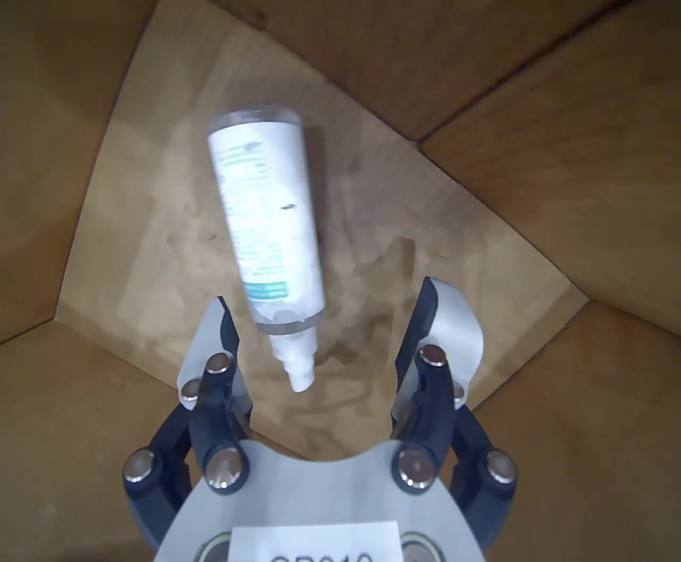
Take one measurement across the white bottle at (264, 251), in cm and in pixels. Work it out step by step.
Real size ~ 3.6 cm
Endpoints: (235, 256), (317, 244)
Size in pixels = sqrt((317 - 235)**2 + (256 - 244)**2) = 83 px
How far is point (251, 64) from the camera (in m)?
0.122
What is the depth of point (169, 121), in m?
0.133
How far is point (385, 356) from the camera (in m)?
0.172
